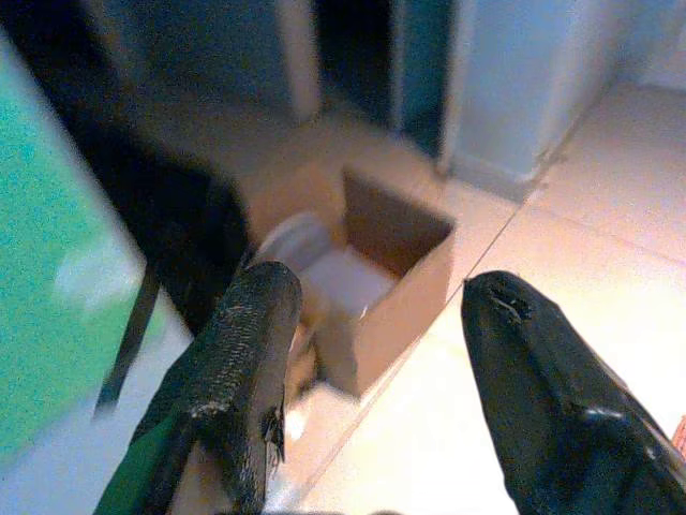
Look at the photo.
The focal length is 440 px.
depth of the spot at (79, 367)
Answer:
Roughly 29.7 cm
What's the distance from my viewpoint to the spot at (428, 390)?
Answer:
Roughly 85.4 cm
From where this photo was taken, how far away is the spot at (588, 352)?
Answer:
Roughly 6.7 cm
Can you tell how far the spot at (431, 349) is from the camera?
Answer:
Roughly 90.3 cm
